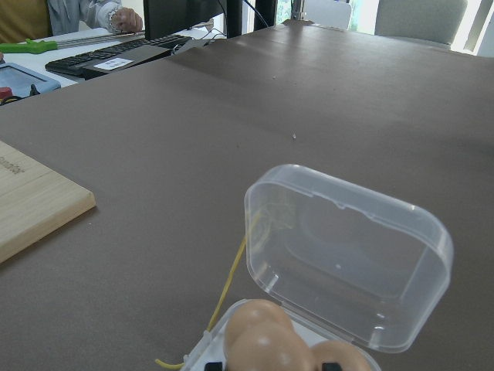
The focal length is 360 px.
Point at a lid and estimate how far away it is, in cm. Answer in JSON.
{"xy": [347, 255], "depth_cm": 19.6}
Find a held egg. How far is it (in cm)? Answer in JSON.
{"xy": [263, 344], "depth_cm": 15.5}
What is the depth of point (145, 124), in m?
0.511
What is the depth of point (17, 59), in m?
1.034
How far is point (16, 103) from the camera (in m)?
0.543
